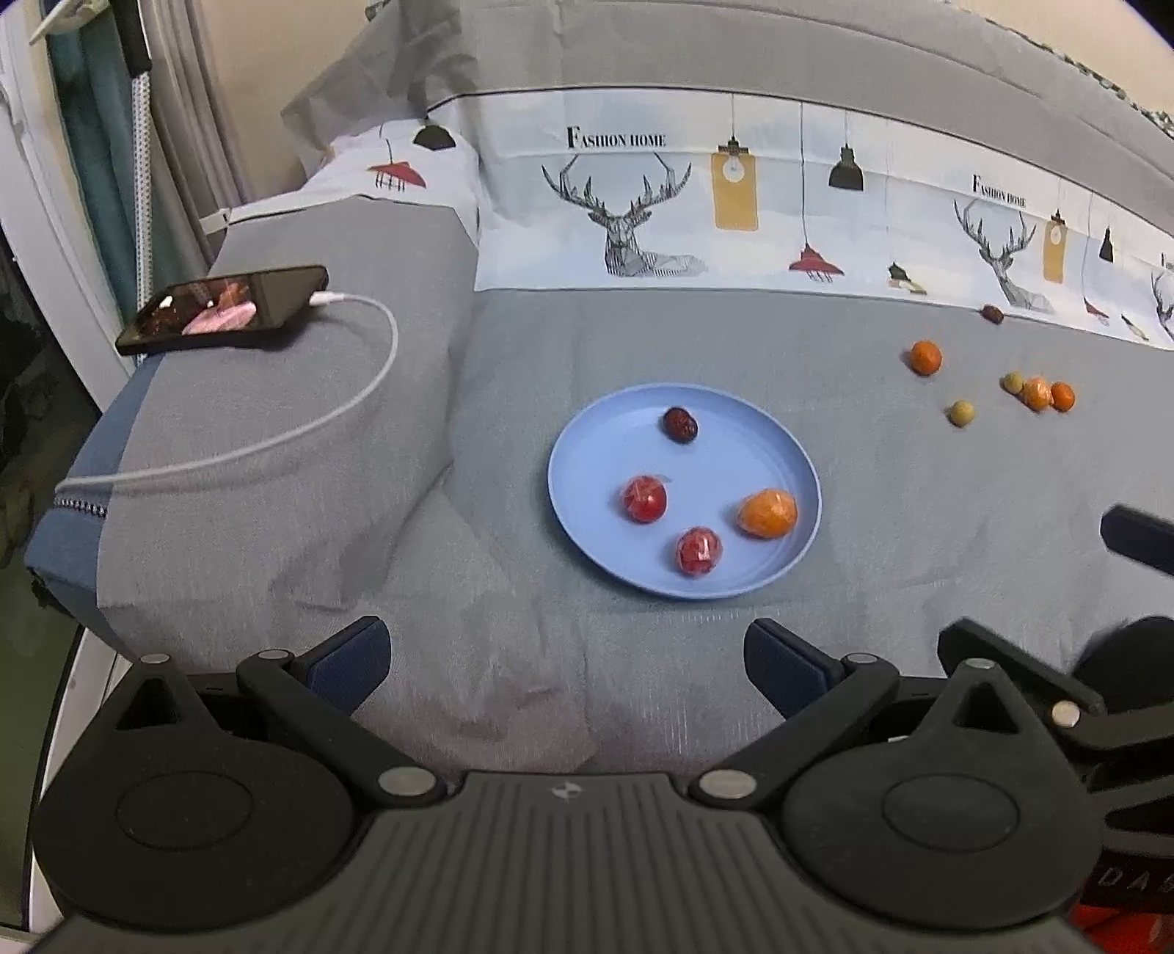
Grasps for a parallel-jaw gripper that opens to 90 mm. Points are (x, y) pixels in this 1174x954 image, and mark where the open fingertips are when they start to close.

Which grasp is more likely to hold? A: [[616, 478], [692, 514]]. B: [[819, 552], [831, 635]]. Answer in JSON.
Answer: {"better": "A", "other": "finger_hits_object"}

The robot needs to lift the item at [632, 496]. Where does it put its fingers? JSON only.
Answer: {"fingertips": [[723, 503], [825, 559]]}

